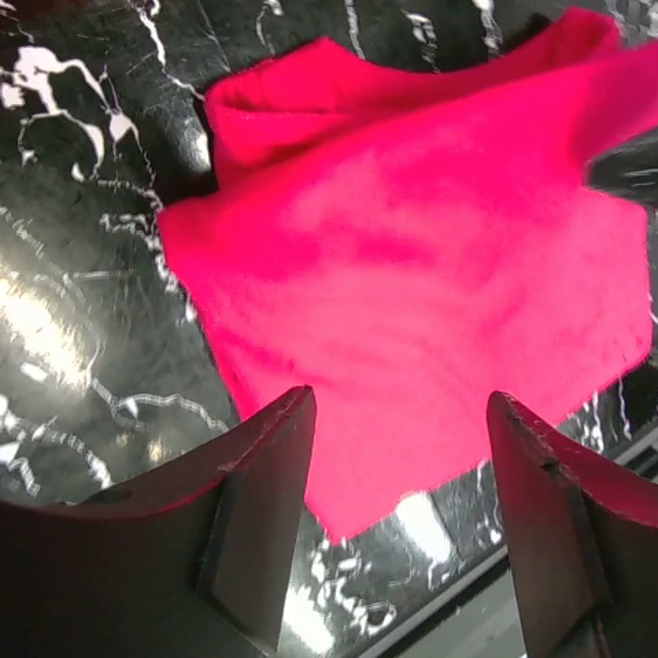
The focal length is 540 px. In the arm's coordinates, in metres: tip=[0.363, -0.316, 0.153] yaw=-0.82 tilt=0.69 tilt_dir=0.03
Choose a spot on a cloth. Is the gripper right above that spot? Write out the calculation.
Cloth: pixel (400, 250)
Where the gripper would land: (298, 310)
Gap right in the image ≈ 0.047 m
Gap up in the image ≈ 0.022 m
Image right, in the arm's axes = (cos(yaw), sin(yaw)) = (cos(-0.82), sin(-0.82)) = (0.682, -0.731)
Image up, in the arm's axes = (-sin(yaw), cos(yaw)) = (0.731, 0.682)
Move = gap right × image right + gap up × image up = 0.047 × (0.682, -0.731) + 0.022 × (0.731, 0.682) = (0.048, -0.019) m
Goal = tip + move = (0.363, -0.316) + (0.048, -0.019) = (0.411, -0.335) m
Distance to move = √(0.048² + (-0.019)²) = 0.052 m
Lined up (within 0.02 m)? 0.052 ≥ 0.02, so no
